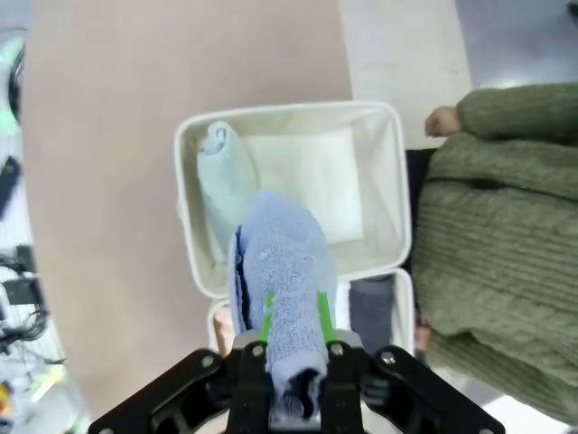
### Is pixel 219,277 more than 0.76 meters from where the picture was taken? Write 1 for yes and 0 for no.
0

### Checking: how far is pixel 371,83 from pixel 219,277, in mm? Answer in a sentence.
Taking depth into account, pixel 371,83 and pixel 219,277 are 1302 millimeters apart.

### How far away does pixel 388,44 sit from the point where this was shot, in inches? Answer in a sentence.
From where the picture was taken, pixel 388,44 is about 54.4 inches away.

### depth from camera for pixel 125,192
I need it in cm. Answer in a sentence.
The distance between the lens and pixel 125,192 is 48.1 centimeters.

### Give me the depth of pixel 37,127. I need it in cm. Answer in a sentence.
Along the camera's viewing axis, pixel 37,127 is 43.4 centimeters out.

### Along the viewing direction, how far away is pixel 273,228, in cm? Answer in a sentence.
The estimated depth of pixel 273,228 from the camera is 18.1 centimeters.

